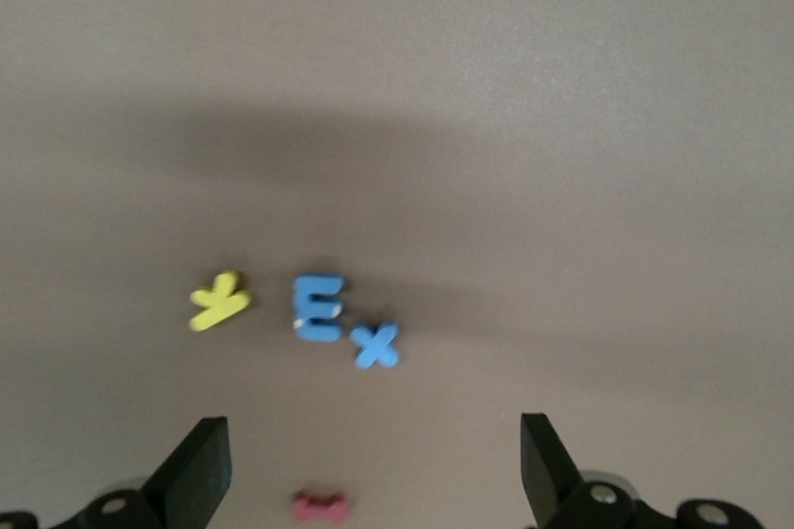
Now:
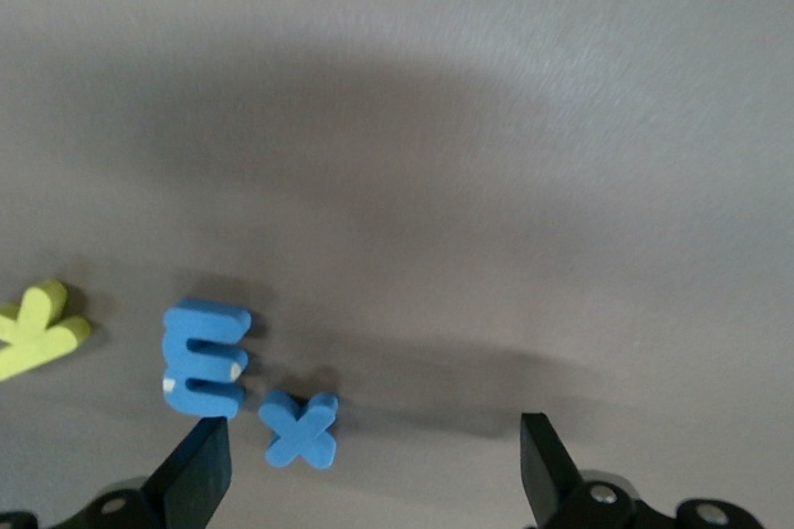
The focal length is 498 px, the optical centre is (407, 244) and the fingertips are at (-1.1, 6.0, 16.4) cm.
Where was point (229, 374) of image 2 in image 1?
[332, 313]
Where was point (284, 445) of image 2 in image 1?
[366, 354]
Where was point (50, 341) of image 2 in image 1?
[231, 303]
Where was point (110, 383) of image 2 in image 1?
[264, 326]
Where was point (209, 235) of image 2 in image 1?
[315, 232]
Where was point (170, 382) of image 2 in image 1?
[299, 321]
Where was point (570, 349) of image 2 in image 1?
[528, 280]
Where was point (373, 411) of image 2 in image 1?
[417, 329]
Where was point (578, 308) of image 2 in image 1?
[529, 254]
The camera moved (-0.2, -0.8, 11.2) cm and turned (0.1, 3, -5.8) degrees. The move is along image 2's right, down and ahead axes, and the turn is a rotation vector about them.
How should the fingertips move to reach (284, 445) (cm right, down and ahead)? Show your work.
In image 1: (366, 354)
Lens distortion: small
Without the rotation = (366, 354) rotated by (-0.1, -3, 5.8) degrees = (329, 350)
Shift in y = 350 − 445 = -95 px
Pixels from centre = 350 − 244 = 106 px
Depth = (focal length × move down − pixels from centre × move ahead) / shift = (498 × (-0.8) − 106 × 11.2) / (-95) = (-398.4 − 1187.2) / (-95) = -1585.6 / (-95) = 16.7 cm
Right of the camera = (x − centre x) × depth / focal length = (284 − 407) × 16.7 / 498 = -4.1 cm
Down from the camera = (y − centre y) × depth / focal length = (445 − 244) × 16.7 / 498 = 6.7 cm
From the fingertips = (right, down, depth) − fingertips = (-4.1, 6.7, 16.7) − (-1.1, 6.0, 16.4) = (-3.0, 0.7, 0.3) cm
Between the fingers? maybe
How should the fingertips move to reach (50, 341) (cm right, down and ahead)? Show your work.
In image 1: (231, 303)
Lens distortion: small
Without the rotation = (231, 303) rotated by (-0.1, -3, 5.8) degrees = (196, 285)
Shift in x = 196 − 50 = 146 px
Pixels from centre = 196 − 407 = -211 px
Depth = (focal length × move right − pixels from centre × move ahead) / shift = (498 × (-0.2) − (-211) × 11.2) / 146 = (-99.6 − (-2363.2)) / 146 = 2263.6 / 146 = 15.5 cm
Right of the camera ≈ -11.3 cm
Down from the camera ≈ 3.1 cm
From the fingertips = (right, down, depth) − fingertips = (-11.3, 3.1, 15.5) − (-1.1, 6.0, 16.4) = (-10.2, -2.9, -0.9) cm
Between the fingers? no
